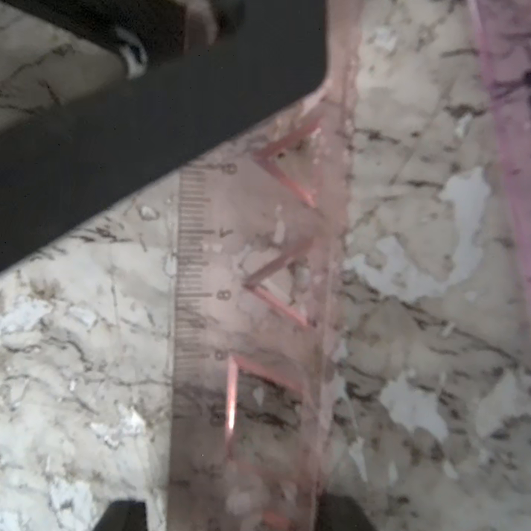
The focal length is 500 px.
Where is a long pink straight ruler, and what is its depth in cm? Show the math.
Pixel: (256, 491)
Edges: (177, 247), (342, 254)
Apparent size = sqrt((342 - 177)^2 + (254 - 247)^2) = 165 px
True size ≈ 3.2 cm
Distance = focal length * true size / apparent size = 500 * 3.2 / 165 = 9.7 cm
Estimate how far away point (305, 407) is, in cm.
9.7
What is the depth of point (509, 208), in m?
0.085
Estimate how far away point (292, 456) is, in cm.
9.8
